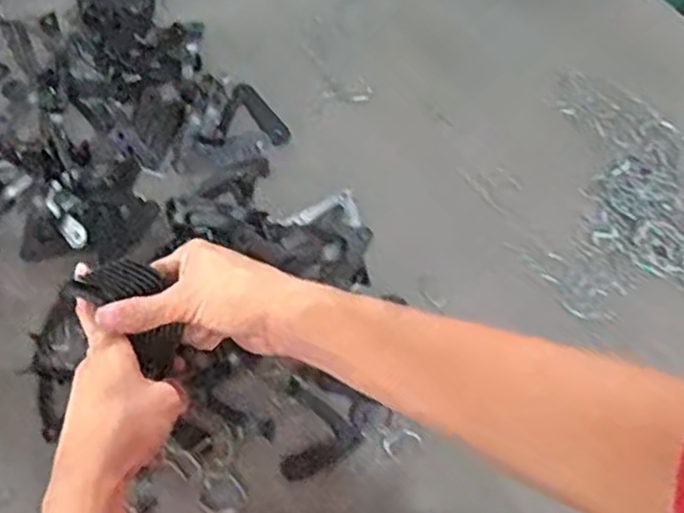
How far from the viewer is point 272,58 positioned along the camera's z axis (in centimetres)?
75.2

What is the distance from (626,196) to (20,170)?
0.595m

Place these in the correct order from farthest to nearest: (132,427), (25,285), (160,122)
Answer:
(160,122), (25,285), (132,427)

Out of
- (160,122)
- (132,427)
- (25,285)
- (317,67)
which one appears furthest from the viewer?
(317,67)

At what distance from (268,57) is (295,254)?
0.215m

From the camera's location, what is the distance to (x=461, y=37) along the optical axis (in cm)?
80.2

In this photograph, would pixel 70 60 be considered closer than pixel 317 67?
Yes

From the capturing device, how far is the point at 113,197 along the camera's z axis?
66.1cm

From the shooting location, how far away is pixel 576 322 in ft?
2.483

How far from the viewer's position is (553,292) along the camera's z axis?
2.493 feet

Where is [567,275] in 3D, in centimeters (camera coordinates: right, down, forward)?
(20.4, 1.4, 77.2)

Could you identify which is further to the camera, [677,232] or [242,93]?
[677,232]

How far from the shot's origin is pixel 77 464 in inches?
13.80

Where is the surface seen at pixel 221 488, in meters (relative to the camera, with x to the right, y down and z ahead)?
(-0.105, 0.194, 0.633)

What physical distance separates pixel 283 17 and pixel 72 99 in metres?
0.243

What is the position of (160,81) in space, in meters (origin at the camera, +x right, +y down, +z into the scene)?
(-0.180, -0.174, 0.700)

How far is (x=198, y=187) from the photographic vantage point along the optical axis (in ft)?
2.251

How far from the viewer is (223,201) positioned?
27.11 inches

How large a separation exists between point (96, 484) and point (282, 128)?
454 millimetres

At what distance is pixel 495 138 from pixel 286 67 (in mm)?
221

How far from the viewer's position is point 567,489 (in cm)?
40.0

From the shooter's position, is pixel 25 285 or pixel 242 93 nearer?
pixel 25 285

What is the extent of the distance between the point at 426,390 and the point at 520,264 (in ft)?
1.257
